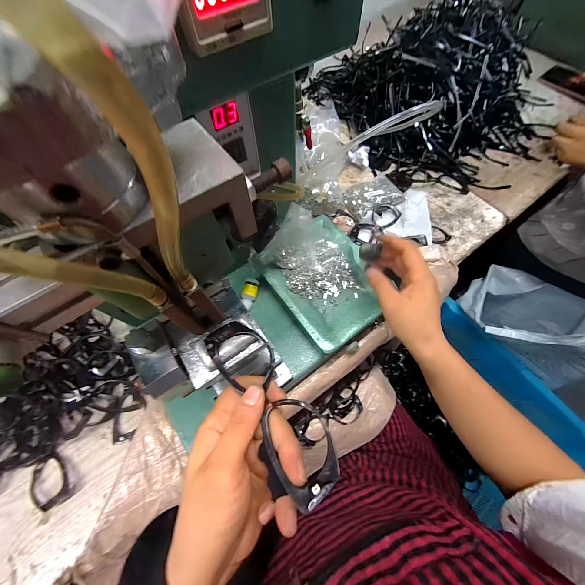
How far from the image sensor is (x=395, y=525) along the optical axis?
0.752 ft

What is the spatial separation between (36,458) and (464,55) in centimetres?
111.6

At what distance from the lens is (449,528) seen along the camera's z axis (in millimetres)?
219

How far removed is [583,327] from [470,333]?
2.004 feet

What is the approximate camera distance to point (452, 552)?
195 millimetres

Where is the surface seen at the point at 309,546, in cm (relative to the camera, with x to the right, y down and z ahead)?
(1.8, 26.8, 26.4)

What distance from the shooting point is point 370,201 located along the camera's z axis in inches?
21.04

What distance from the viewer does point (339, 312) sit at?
373 mm

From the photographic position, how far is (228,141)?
245 mm

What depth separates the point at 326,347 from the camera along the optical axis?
0.337 metres

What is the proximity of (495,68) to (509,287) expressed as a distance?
921 mm

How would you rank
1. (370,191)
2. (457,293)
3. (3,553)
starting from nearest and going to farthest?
(3,553) < (370,191) < (457,293)

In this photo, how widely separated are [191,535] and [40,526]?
345 millimetres

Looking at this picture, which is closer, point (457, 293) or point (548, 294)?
point (548, 294)

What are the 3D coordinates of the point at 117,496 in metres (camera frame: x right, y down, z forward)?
(-0.219, 0.255, 0.314)

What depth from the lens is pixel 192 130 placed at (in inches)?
5.37

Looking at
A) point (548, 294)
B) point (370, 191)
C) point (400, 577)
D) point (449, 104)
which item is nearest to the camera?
point (400, 577)

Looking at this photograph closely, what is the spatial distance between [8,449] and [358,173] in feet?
2.624

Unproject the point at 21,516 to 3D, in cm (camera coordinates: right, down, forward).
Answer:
(-35.2, 29.2, 32.6)

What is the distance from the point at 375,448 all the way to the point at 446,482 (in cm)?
13.6

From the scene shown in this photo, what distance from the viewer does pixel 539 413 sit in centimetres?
89.4

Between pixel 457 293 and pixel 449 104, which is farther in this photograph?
pixel 457 293

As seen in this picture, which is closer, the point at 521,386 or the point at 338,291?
the point at 338,291
